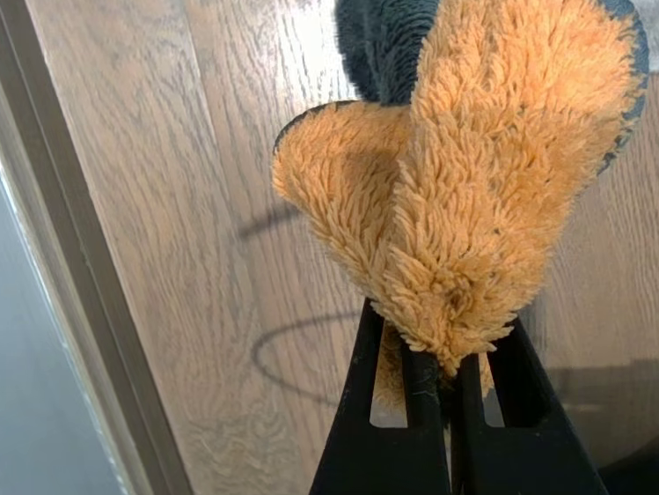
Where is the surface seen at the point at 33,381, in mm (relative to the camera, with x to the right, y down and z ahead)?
(-212, 98, 426)

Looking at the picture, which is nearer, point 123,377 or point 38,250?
point 38,250

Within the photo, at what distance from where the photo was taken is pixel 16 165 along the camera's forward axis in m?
0.425

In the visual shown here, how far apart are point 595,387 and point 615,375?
2.2 centimetres

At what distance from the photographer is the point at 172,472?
1.856 ft

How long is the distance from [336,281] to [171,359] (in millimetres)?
176

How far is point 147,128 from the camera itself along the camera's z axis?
47.1 cm

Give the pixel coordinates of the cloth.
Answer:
(469, 203)

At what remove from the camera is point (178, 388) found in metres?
0.558

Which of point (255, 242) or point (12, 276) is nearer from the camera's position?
point (12, 276)

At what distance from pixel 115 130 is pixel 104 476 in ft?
0.940

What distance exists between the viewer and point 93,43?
1.486 ft

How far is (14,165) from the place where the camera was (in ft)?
1.391

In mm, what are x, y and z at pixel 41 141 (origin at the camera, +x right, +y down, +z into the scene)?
(-210, -77, 445)

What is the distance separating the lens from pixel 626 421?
52.2 cm

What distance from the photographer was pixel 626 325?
0.489m

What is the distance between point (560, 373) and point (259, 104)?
0.357 metres

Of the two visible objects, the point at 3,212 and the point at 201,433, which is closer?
the point at 3,212
